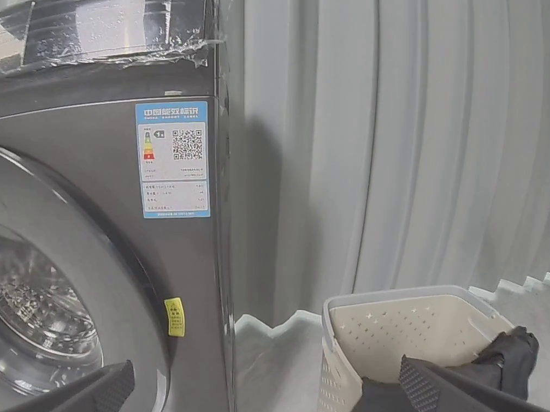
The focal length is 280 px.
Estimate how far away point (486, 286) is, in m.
1.101
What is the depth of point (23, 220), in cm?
23.3
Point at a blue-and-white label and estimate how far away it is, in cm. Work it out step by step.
Position in the image: (171, 131)
Edges: (171, 101), (174, 216)
Span in pixels = √((174 − 171)² + (216 − 101)²) = 115 px
True span ≈ 10.9 cm
Distance from the camera = focal length × true span / span in pixels = 280 × 10.9 / 115 = 26.5 cm
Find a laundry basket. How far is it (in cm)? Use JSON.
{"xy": [444, 326], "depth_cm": 61.4}
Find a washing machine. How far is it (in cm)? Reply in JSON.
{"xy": [48, 148], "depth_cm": 23.9}
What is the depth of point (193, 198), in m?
0.270
